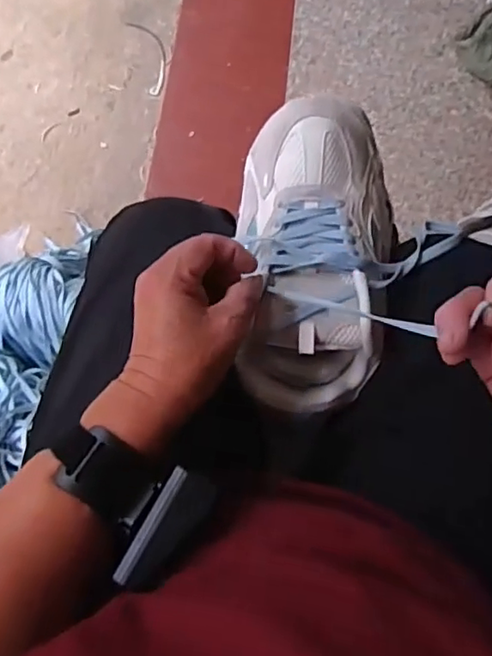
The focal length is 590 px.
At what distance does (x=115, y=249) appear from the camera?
1.572ft

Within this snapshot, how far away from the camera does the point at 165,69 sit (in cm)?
101.2

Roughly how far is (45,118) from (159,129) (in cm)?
22.3

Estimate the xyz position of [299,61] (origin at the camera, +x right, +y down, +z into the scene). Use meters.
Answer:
(0.096, -0.479, 1.006)

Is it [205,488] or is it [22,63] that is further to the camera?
[22,63]

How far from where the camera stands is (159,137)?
97.8cm

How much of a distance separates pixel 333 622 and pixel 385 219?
294mm

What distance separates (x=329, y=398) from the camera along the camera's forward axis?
442mm

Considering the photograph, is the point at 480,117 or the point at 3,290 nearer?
the point at 3,290

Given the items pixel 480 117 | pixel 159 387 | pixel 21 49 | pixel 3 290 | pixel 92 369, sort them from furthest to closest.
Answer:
pixel 21 49 → pixel 480 117 → pixel 3 290 → pixel 92 369 → pixel 159 387

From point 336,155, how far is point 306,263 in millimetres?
92

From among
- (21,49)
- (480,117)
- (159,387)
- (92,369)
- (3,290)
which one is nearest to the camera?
(159,387)

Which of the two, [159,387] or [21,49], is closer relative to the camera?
[159,387]

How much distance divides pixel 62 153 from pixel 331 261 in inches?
29.49

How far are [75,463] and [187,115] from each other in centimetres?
79.3

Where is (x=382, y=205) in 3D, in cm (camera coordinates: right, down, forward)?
(11.0, -10.0, 46.7)

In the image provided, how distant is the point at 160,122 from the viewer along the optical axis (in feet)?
3.226

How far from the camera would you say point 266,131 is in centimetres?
45.7

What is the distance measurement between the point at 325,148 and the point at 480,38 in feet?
2.373

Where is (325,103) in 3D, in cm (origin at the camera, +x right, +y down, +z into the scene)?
(6.2, -17.5, 44.1)

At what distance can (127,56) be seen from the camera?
1.041m

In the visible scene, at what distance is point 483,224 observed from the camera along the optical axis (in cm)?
79.9

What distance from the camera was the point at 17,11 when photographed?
1.105 meters
